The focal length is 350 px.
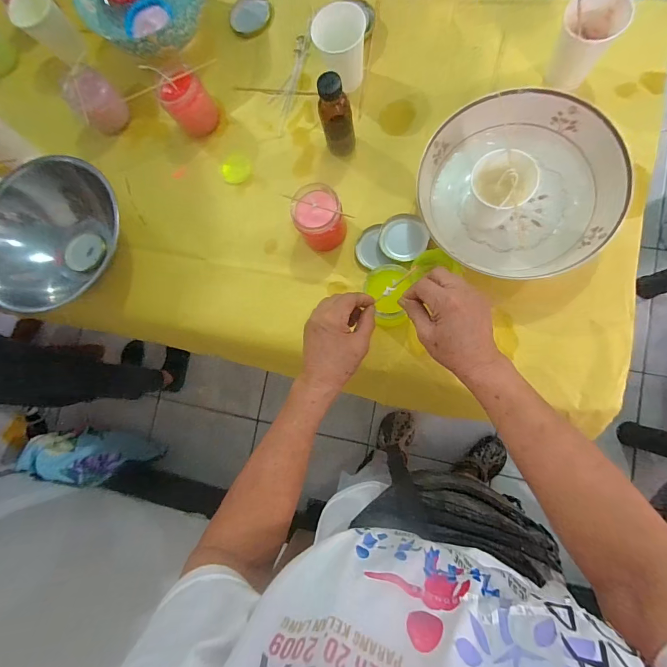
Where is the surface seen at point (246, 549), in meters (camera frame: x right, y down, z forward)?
(-0.080, 0.199, 0.325)

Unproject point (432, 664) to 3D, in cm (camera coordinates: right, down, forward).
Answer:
(5.8, 19.5, 20.8)

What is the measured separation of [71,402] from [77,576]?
0.639 meters

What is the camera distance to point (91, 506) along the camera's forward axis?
0.816 meters

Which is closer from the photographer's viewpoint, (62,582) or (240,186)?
(240,186)

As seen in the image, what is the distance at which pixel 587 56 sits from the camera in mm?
452

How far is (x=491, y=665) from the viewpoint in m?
0.218

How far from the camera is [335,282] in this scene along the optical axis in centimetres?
52.5

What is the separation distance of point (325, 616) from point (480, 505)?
0.248m

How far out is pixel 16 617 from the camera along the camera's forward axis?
0.597 metres

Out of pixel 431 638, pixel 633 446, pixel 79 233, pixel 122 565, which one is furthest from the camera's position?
pixel 633 446

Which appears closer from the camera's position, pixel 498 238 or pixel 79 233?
pixel 498 238

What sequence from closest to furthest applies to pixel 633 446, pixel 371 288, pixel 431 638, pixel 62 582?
pixel 431 638 → pixel 371 288 → pixel 62 582 → pixel 633 446

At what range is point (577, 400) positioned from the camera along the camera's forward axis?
459mm

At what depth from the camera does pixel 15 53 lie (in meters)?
0.576

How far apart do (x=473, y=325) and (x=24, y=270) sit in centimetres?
61.3

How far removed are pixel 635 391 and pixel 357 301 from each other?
104.9cm

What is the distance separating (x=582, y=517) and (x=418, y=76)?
1.927 ft

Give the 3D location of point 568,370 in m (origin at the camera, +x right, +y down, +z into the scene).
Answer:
(0.308, 0.049, 0.463)

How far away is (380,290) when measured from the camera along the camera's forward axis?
1.448ft

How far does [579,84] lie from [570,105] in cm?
7.8

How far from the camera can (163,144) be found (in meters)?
0.565

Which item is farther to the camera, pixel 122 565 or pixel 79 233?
pixel 122 565
